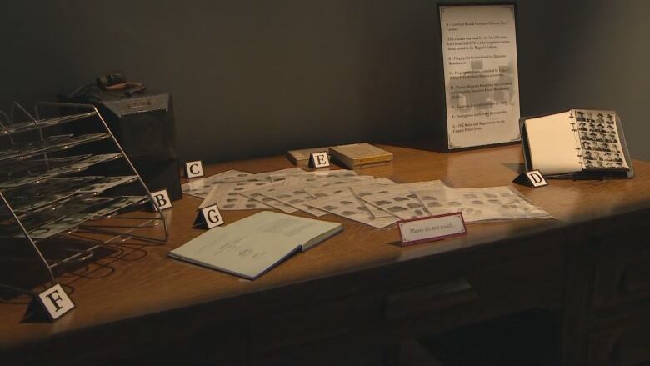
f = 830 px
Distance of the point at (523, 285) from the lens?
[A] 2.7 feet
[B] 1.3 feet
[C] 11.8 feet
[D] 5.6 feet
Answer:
D
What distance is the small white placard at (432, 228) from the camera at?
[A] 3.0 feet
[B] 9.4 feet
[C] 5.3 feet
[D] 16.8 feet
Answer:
C
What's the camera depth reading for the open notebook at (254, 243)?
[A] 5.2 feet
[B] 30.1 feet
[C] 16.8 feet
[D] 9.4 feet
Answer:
A
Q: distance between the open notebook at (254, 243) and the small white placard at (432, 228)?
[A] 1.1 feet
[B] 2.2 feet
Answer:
A
